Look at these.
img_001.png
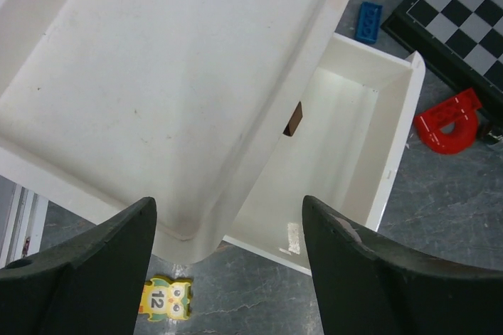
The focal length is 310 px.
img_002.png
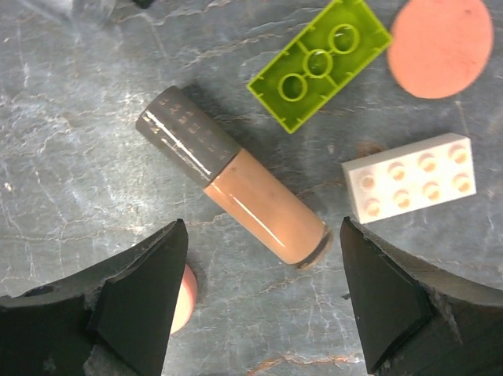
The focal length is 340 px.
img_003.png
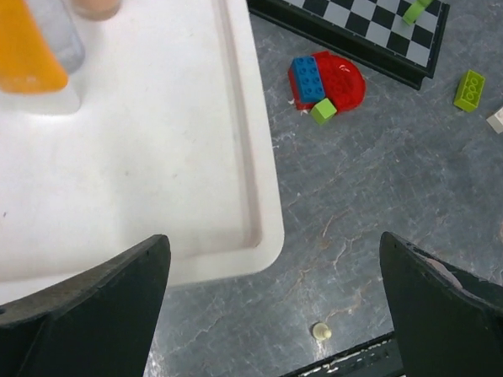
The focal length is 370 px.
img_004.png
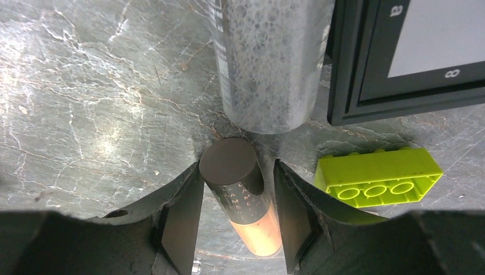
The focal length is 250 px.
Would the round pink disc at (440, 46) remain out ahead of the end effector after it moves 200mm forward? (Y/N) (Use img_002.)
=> N
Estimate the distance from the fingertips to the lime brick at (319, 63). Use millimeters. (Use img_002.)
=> Roughly 82mm.
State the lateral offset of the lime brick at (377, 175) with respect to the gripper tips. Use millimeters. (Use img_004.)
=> Looks like 77mm to the right.
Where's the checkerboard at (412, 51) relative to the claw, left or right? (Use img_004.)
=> Right.
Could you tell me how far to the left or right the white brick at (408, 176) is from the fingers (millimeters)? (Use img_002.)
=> Probably 76mm to the right.
